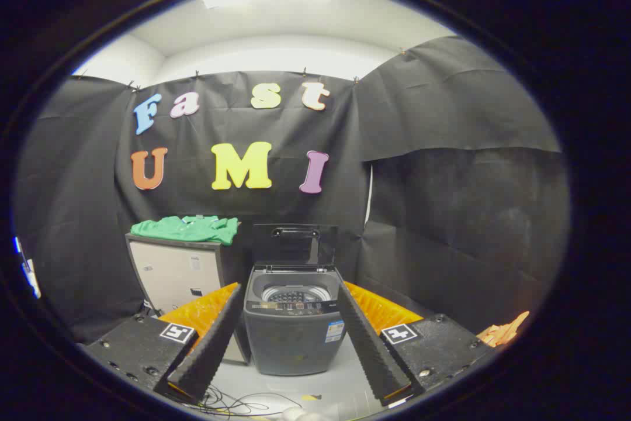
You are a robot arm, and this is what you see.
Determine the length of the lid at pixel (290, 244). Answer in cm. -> 35.3 centimetres.
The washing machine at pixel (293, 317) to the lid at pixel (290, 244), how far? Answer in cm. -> 36.2 centimetres.
